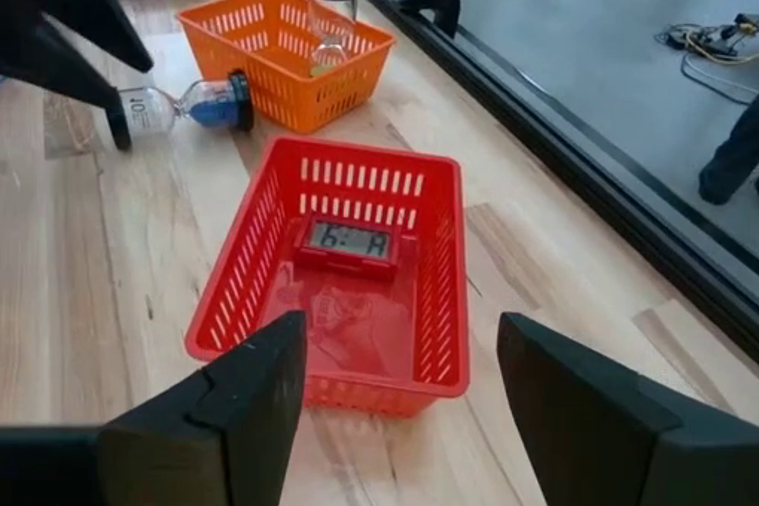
If the timer seen at x=186, y=109's image x-coordinate (increasing rightward) were mistakenly reported using the black digital clock seen at x=350, y=246's, would the value be too small or too large? Answer: too large
After releasing the timer seen at x=186, y=109, which way in the camera image should the wrist move to get to the black digital clock seen at x=350, y=246, right or left? Answer: right
